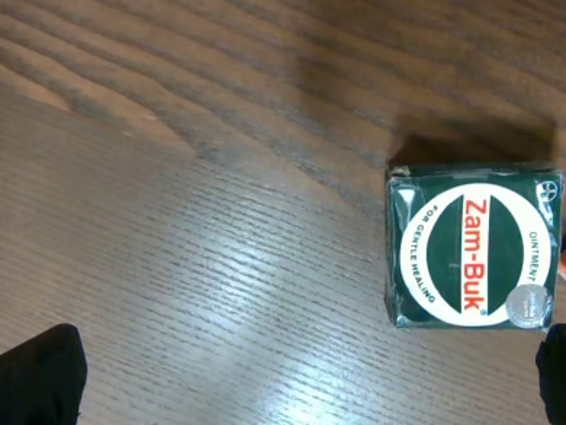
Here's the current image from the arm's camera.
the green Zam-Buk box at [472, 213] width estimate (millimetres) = 62
